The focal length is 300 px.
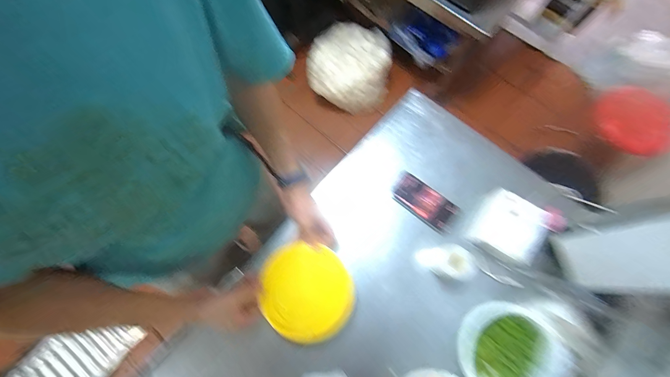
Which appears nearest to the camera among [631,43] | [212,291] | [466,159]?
[212,291]

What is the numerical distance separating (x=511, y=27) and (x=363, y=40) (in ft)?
3.651

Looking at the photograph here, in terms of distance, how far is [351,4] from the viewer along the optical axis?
1.593 m

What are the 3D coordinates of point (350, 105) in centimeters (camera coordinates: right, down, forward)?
(8.2, -44.1, 157.1)

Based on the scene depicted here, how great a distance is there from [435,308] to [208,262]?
0.464 m

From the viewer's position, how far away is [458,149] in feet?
2.296

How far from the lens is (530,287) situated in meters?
0.580

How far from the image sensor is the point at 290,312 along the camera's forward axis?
0.537 meters

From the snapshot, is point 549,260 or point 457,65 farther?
point 457,65

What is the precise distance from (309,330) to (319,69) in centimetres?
123.2

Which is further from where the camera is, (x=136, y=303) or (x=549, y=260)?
(x=549, y=260)

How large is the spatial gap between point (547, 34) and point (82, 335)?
117.18 inches

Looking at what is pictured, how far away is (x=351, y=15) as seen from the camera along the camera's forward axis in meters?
1.627

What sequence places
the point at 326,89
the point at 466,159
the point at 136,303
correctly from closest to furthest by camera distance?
the point at 136,303 < the point at 466,159 < the point at 326,89

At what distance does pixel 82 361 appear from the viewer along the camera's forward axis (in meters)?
1.352

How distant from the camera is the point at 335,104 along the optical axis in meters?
1.596

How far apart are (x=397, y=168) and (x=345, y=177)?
0.122 m

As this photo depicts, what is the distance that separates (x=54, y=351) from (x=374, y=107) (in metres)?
1.922

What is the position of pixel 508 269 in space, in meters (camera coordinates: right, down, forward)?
(0.357, 0.166, 0.609)

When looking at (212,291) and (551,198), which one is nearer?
(212,291)

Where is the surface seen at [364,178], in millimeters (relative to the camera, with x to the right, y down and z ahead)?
(69, -24, 693)

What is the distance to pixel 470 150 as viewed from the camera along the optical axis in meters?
0.698

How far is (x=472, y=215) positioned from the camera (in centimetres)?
62.1
